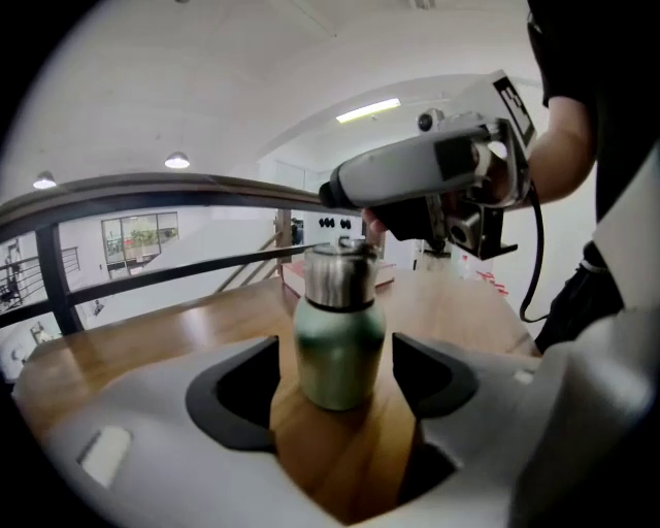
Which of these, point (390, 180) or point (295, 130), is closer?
point (390, 180)

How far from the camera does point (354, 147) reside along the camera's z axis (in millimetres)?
2888

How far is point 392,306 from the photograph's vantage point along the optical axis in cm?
27.9

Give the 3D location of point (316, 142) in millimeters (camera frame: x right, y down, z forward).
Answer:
(-402, -2935, 3198)

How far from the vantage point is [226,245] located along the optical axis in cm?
174.7

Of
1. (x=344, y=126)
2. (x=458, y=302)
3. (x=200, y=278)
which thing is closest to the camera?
(x=458, y=302)

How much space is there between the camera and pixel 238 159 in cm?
258.1

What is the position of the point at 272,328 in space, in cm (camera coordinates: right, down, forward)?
(-8.8, 9.6, 20.9)

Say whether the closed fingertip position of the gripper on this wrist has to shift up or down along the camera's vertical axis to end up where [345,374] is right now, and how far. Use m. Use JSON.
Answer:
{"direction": "down", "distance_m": 0.021}

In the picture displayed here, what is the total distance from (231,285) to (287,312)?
1922 mm

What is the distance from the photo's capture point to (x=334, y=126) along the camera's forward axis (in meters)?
2.68

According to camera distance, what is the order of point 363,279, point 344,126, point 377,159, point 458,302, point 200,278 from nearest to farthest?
point 377,159, point 363,279, point 458,302, point 200,278, point 344,126

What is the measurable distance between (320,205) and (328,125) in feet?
11.09

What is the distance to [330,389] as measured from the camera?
0.305 feet

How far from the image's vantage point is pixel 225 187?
1.096 feet

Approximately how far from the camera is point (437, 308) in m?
0.26

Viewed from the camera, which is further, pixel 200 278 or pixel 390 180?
pixel 200 278

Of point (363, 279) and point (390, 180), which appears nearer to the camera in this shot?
point (390, 180)

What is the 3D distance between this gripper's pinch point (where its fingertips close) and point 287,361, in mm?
95

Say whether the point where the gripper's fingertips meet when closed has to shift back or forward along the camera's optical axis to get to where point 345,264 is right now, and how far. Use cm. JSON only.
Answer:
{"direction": "back", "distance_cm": 2.9}

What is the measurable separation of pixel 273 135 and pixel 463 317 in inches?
108.49

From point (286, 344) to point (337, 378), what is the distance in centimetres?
11.4

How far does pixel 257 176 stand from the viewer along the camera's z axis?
2640 mm

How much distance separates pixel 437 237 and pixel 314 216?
3843mm

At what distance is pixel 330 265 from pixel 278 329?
6.94 inches

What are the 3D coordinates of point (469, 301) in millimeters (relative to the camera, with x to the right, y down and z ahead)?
(304, 85, 271)

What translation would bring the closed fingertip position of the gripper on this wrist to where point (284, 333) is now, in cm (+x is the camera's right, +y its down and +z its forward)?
(-7.6, 4.6, 9.2)
